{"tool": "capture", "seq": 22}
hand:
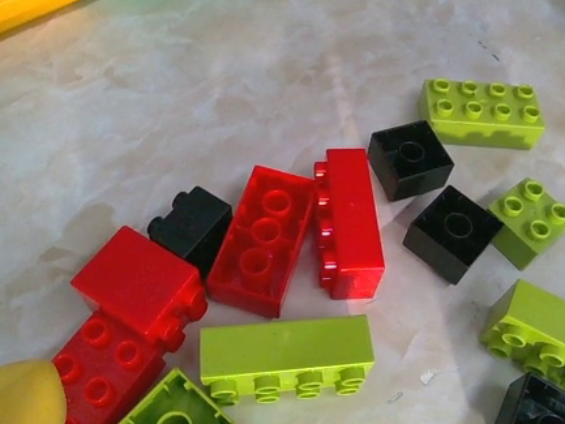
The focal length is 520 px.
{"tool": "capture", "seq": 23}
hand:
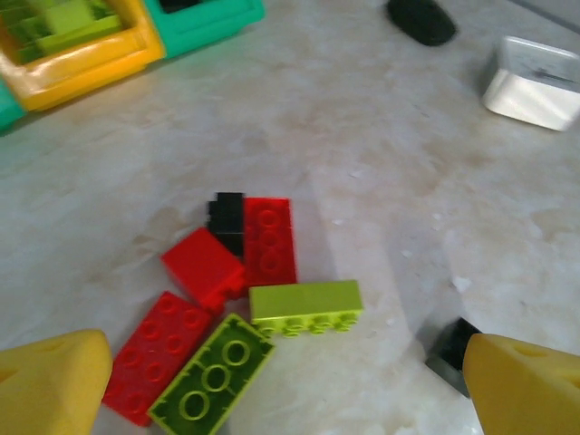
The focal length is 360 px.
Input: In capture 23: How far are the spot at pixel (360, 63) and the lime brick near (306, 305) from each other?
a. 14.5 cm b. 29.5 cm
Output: b
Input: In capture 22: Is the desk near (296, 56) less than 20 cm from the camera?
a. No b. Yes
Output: a
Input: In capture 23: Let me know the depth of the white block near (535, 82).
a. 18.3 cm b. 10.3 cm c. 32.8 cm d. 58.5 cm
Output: c
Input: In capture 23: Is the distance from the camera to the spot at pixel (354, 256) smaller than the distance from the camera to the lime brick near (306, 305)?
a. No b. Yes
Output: a
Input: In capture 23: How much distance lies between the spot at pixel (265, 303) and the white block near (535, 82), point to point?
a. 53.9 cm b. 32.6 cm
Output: b
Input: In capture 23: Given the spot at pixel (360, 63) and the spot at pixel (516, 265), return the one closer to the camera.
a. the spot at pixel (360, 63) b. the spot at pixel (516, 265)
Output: b
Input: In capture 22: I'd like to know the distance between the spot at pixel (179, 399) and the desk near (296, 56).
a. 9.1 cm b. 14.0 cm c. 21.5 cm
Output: c
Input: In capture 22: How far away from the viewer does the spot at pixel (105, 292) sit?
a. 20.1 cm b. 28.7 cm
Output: a
